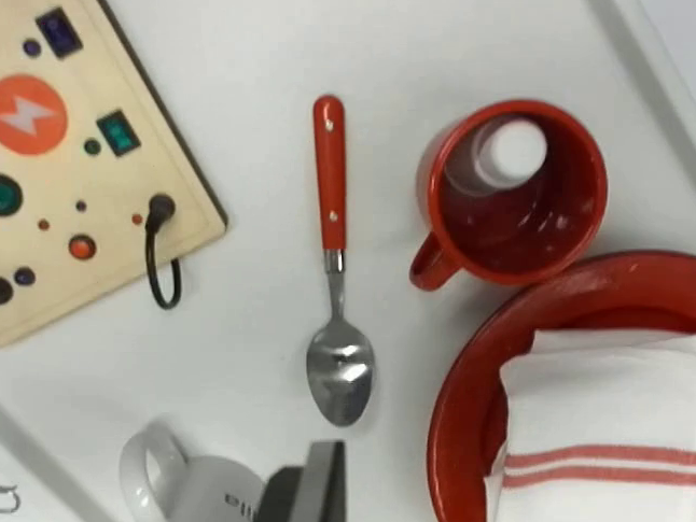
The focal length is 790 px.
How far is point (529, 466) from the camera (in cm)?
48.0
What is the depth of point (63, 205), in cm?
43.7
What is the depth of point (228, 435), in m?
0.504
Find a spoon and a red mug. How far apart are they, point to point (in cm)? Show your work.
Spoon: at (338, 367), depth ≈ 47.7 cm
Red mug: at (516, 249), depth ≈ 44.3 cm
Offset across the image ≈ 12.2 cm
Depth offset = 47.7 − 44.3 = 3.4 cm
Total distance = √(offset across the image² + depth offset²) = √(12.2² + 3.4²) = 12.7 cm
